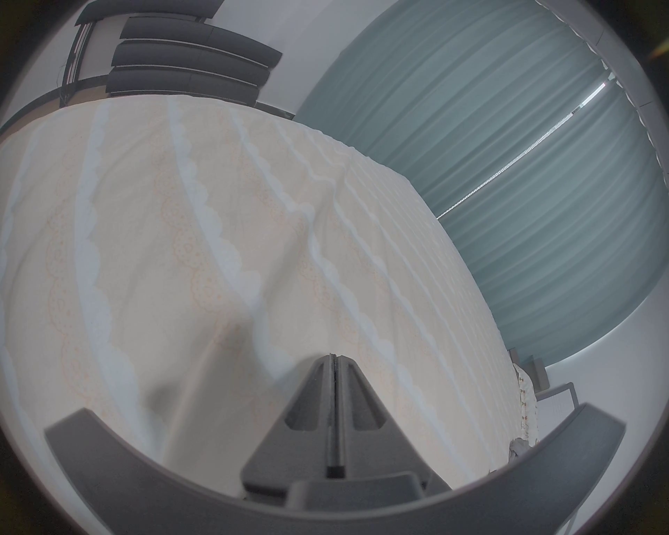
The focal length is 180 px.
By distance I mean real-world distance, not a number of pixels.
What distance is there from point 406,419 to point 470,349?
11.30 inches

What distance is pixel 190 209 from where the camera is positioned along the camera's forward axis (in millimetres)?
93

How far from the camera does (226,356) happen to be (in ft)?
0.236

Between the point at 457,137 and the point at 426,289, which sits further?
the point at 457,137

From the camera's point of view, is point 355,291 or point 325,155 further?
point 325,155

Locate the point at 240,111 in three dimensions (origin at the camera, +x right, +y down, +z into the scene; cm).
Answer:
(-13.2, -22.2, 18.9)

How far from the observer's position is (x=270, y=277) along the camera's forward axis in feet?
0.356

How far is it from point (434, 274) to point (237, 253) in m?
0.355

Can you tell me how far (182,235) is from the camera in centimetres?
8.4

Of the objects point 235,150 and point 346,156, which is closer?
point 235,150

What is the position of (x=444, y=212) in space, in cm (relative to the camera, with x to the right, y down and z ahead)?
(76.8, -38.6, 110.8)

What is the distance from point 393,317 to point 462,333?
0.246 meters

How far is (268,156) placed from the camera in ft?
0.575

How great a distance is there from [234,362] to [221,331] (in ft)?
0.053

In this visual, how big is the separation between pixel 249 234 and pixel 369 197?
0.252 metres

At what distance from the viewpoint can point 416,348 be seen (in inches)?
6.74

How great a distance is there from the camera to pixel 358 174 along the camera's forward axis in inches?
13.52

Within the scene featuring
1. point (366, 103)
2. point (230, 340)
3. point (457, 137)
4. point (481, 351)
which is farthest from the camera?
point (366, 103)

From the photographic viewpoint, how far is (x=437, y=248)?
1.637ft

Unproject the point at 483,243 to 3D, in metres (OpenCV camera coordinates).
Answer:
(1.017, -0.163, 1.011)

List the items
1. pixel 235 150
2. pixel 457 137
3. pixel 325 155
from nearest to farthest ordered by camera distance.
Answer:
1. pixel 235 150
2. pixel 325 155
3. pixel 457 137

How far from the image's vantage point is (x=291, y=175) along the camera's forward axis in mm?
183

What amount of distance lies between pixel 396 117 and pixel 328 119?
664 millimetres
